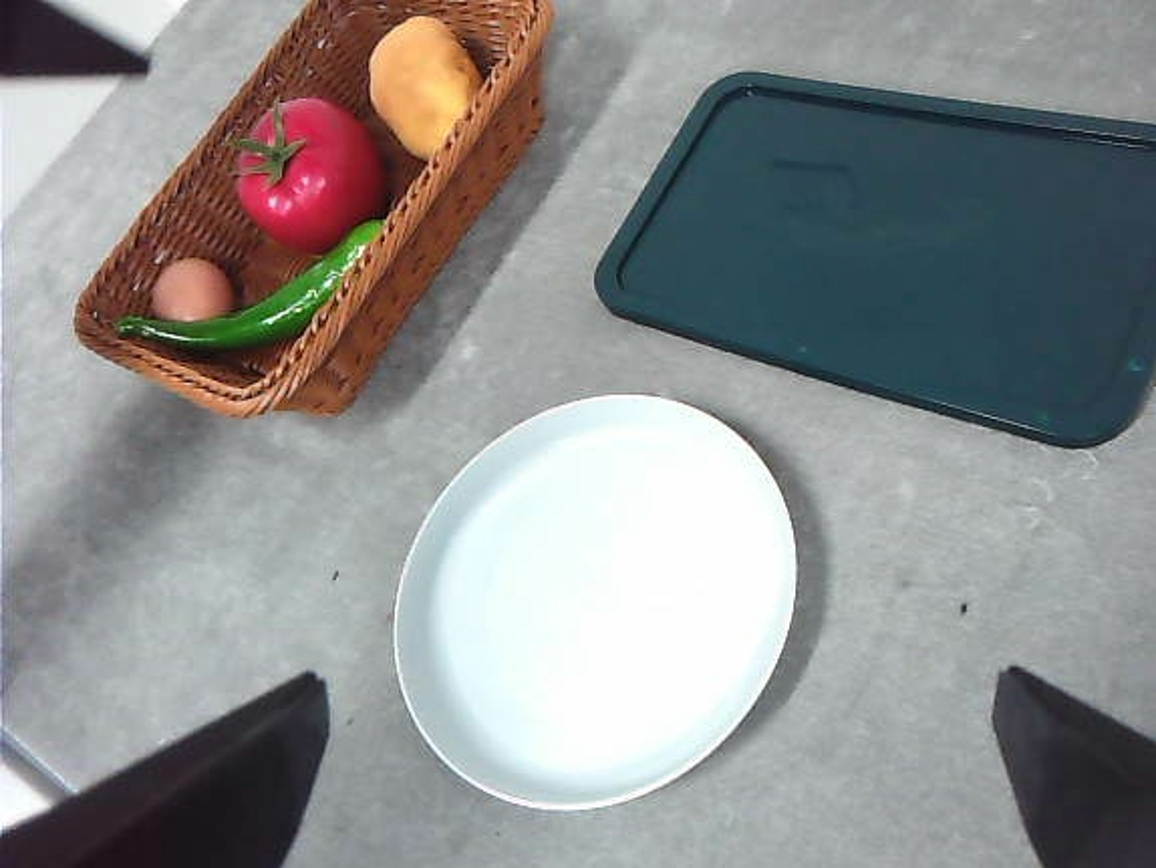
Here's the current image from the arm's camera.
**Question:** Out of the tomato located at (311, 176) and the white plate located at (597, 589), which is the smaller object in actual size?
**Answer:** tomato

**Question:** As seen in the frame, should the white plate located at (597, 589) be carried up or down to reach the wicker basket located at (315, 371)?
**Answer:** up

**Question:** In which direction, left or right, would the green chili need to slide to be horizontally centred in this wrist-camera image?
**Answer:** right

